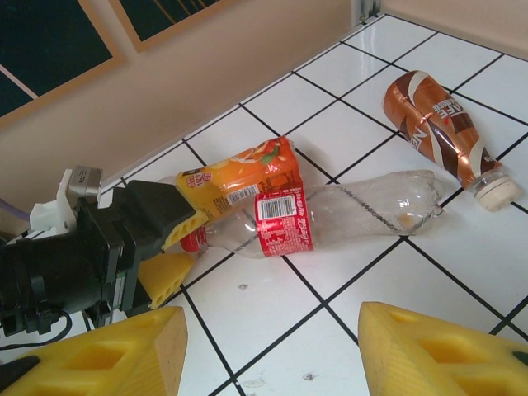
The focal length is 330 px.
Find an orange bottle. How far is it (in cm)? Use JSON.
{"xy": [248, 173], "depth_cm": 32.3}
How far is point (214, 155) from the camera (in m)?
0.436
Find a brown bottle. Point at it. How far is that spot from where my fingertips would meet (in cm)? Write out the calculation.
Where the fingertips would meet: pixel (270, 321), depth: about 9.3 cm
Brown bottle: pixel (433, 124), depth: about 31.9 cm
Forward = object depth - fingertip depth = 31.9 - 9.3 = 22.6 cm
Right of the fingertips: about 16.5 cm
Down from the fingertips: about -11.1 cm
Straight-line distance = sqrt(forward^2 + right^2 + down^2) = sqrt(22.6^2 + 16.5^2 + (-11.1)^2) = 30.1 cm
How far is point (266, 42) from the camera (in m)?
0.528
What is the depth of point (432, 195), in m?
0.304
